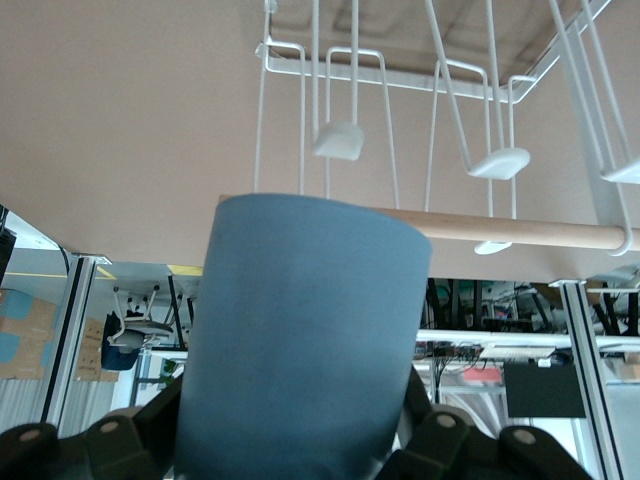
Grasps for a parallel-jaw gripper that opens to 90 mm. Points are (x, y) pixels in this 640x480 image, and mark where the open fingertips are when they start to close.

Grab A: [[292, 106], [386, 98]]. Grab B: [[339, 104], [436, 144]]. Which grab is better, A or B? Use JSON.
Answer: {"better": "A", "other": "finger_hits_object"}

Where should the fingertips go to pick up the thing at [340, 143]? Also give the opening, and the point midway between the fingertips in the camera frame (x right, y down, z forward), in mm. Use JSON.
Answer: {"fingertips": [[298, 91], [377, 100]], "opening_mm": 37, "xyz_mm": [7, -70, 182]}

